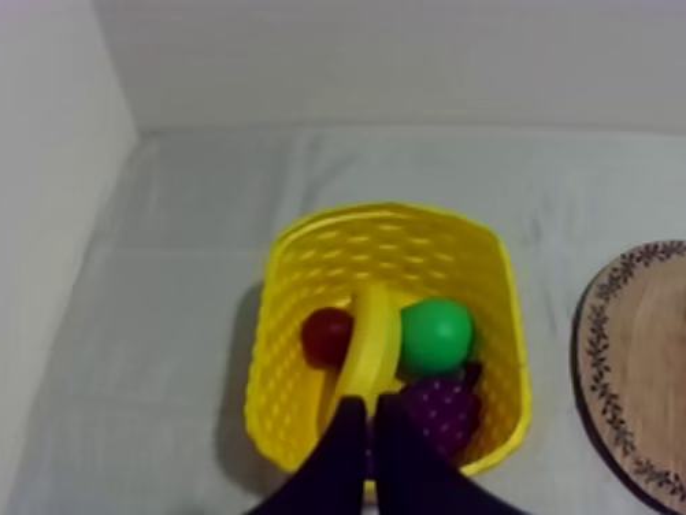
From where this photo was taken, how far away is pixel (6,212) (metres)? 0.424 m
Please report the distance between the lens and pixel (262,78). Give it in metres. 0.652 m
Quick one: how much further out is pixel (218,299) than pixel (586,347) (metres)? 0.077 m
what is distance of pixel (601,243) to the camera
Give it in metres. 0.535 m
Does the gap between the lens and pixel (108,430) exceed 0.93 m? no
Camera-to-pixel (99,377) range (metres)? 0.469 m
